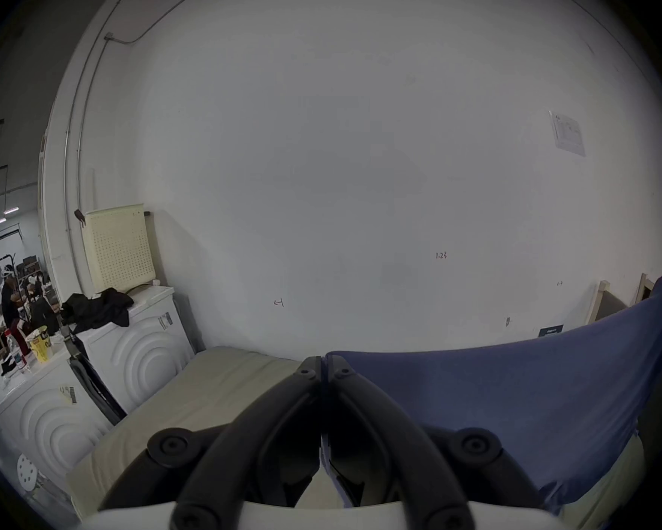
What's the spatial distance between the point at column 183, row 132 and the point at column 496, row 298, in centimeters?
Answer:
My estimate is 161.2 cm.
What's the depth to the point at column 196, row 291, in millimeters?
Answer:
About 1026 mm.
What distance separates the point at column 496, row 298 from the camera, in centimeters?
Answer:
It's roughly 66.5 cm from the lens.
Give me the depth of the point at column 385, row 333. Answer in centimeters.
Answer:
Around 81.5 cm.
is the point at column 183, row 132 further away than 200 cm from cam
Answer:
No
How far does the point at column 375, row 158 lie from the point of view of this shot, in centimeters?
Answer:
The point at column 375, row 158 sits about 64.6 cm away.
